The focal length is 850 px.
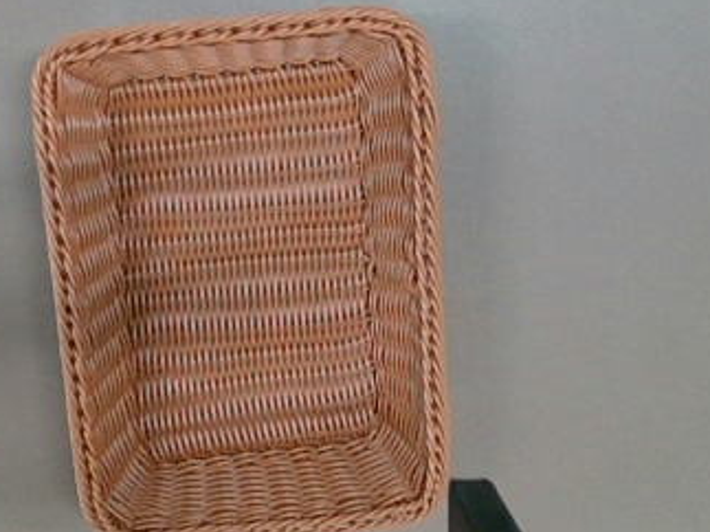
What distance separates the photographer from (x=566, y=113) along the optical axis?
0.597 metres

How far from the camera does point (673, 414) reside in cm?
66.0

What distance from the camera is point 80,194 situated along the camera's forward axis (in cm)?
53.0

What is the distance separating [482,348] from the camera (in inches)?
24.84

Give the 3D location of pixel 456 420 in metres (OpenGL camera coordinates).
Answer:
(0.071, -0.111, -0.642)

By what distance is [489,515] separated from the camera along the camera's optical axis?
140 millimetres

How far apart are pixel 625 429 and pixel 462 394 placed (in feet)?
0.406

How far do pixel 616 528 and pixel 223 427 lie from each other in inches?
11.97

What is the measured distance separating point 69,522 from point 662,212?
483 millimetres

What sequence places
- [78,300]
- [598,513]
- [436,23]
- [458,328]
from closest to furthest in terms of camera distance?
[78,300], [436,23], [458,328], [598,513]

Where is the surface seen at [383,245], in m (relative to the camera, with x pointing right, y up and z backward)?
(0.018, 0.015, -0.583)

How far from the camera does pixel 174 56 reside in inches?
20.70

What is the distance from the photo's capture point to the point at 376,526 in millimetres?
588

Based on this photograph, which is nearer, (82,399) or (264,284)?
(82,399)

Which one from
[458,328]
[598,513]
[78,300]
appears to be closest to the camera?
[78,300]

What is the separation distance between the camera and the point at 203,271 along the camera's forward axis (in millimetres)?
589

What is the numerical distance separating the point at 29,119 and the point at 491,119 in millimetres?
316

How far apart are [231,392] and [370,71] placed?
246 millimetres

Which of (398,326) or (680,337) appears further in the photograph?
(680,337)

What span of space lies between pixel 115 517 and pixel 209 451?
0.270 ft

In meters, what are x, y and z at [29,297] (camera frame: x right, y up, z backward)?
(-0.230, -0.023, -0.583)

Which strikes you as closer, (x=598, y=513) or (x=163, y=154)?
(x=163, y=154)

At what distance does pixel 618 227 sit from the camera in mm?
621
